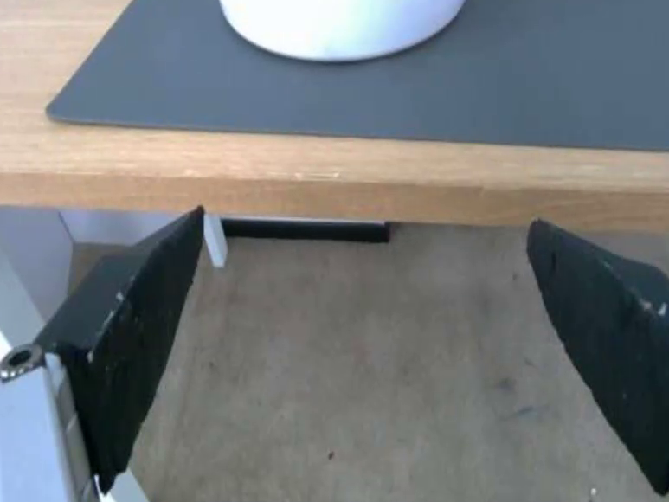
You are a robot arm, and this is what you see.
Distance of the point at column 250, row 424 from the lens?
About 0.953m.

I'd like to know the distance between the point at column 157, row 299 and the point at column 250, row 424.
About 0.911m.

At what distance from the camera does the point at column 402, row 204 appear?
About 0.242m.

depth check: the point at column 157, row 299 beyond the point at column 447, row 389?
No.

